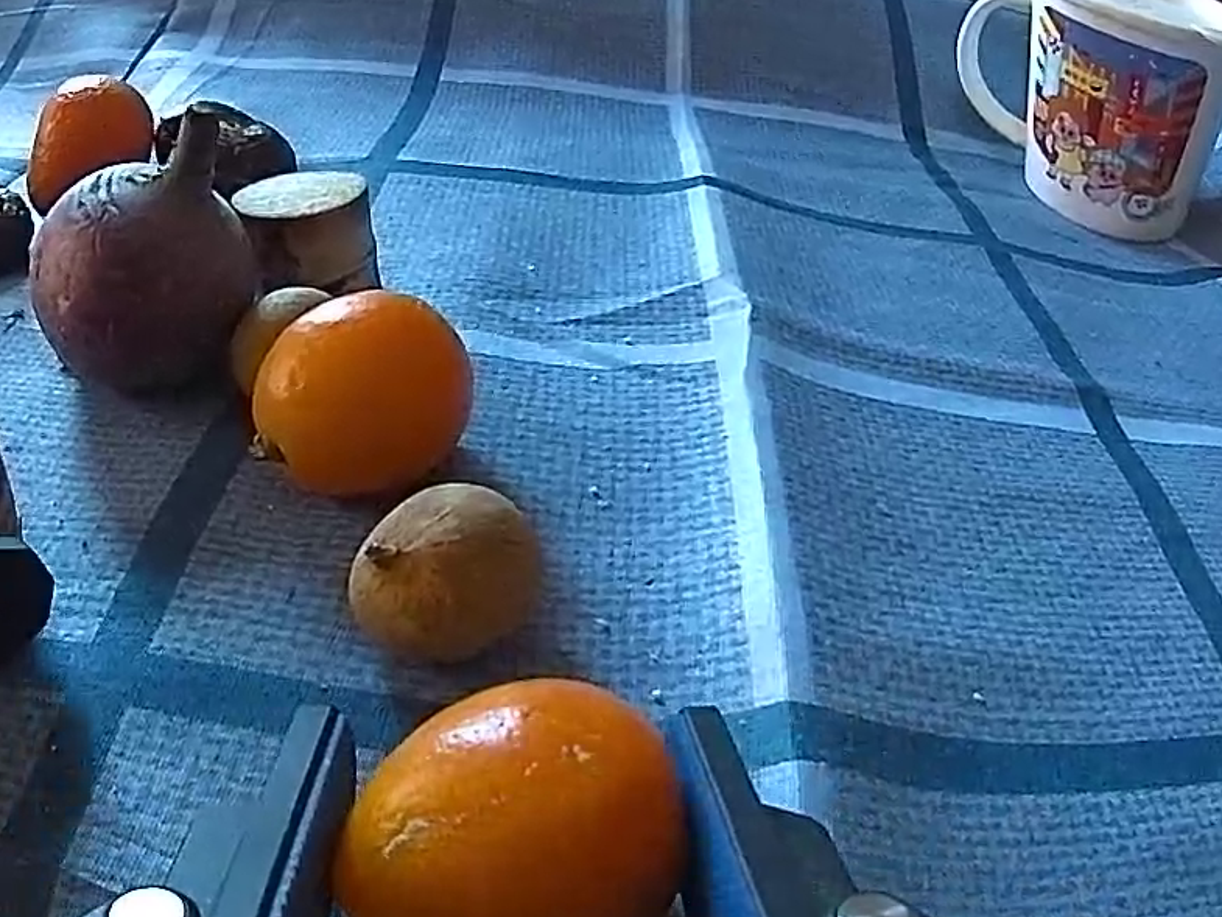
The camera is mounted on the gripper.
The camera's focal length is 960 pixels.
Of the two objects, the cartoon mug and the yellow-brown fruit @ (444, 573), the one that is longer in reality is the cartoon mug.
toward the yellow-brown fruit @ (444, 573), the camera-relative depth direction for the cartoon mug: closer
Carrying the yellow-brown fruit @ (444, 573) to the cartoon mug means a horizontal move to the right in the frame.
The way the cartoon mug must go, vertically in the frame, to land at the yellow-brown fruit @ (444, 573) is down.
